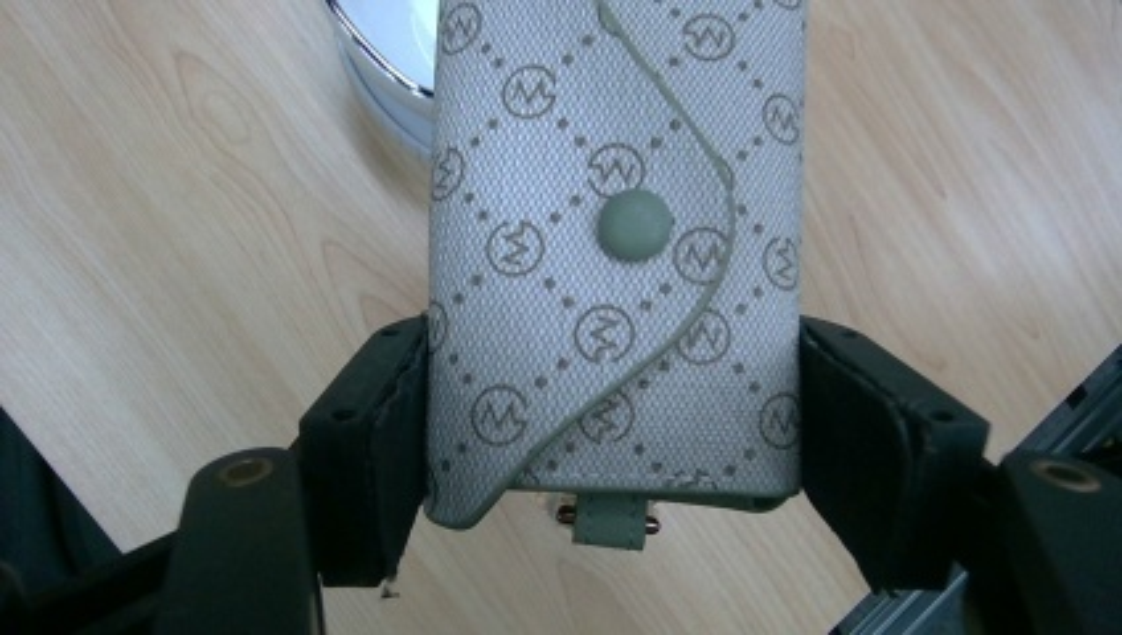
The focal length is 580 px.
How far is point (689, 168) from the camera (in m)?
0.084
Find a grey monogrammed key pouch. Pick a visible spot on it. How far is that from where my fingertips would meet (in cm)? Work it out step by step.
Where the fingertips would meet: pixel (605, 361), depth ≈ 11.2 cm
Grey monogrammed key pouch: pixel (617, 149), depth ≈ 8.4 cm
Forward = object depth - fingertip depth = 8.4 - 11.2 = -2.8 cm
Right of the fingertips ≈ 0.0 cm
Down from the fingertips ≈ -3.3 cm
Straight-line distance = √(forward² + right² + down²) = √((-2.8)² + 0.0² + (-3.3)²) = 4.3 cm
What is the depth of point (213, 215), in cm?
23.6
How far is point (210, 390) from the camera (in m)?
0.232
